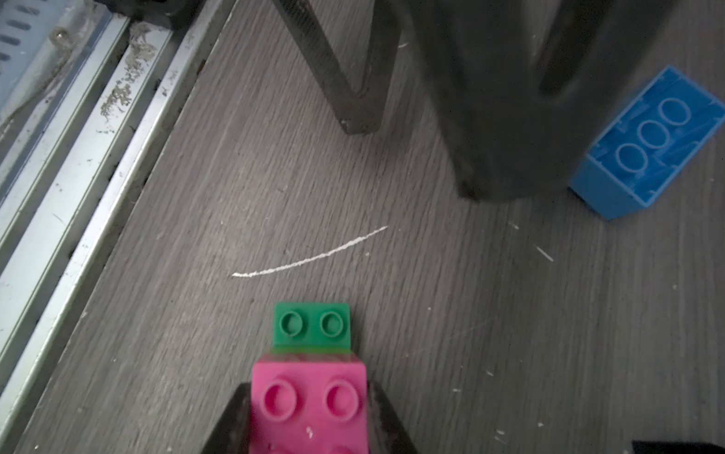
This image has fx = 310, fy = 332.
<question>Range to the green brick at column 313, row 325? No need to be exact.</question>
<answer>0.12 meters</answer>
<question>Please identify which of the spot at pixel column 545, row 317 and the pink brick at column 308, row 420 is nearest the camera.</question>
<answer>the pink brick at column 308, row 420</answer>
<question>The spot at pixel column 263, row 397 closer than the spot at pixel column 277, row 130?</question>
<answer>yep</answer>
<question>Tell me if the spot at pixel column 181, row 228 is nearer to the camera than 0.073 meters.</question>
<answer>nope</answer>
<question>Is the spot at pixel column 169, row 445 less than 0.2 meters out from the lens?</question>
<answer>yep</answer>
<question>Please tell me the depth of the spot at pixel column 32, row 307 as seen from the camera. No need to be exact.</question>
<answer>0.13 meters</answer>
